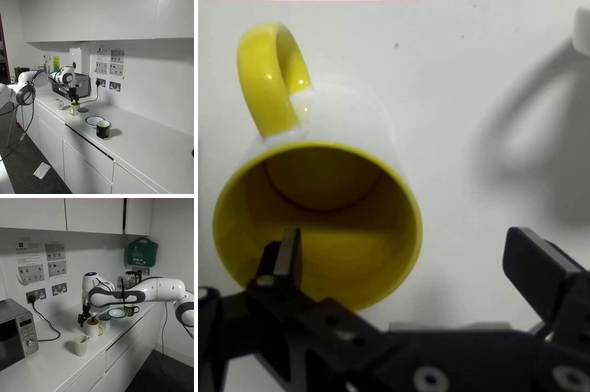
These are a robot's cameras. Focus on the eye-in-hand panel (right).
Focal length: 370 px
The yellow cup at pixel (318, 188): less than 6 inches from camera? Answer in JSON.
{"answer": false}
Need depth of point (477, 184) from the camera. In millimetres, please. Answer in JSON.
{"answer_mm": 254}
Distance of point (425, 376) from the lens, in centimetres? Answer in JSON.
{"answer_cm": 7.3}
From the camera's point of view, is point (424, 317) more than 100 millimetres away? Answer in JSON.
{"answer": true}
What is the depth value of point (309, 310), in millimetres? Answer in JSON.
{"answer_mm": 93}
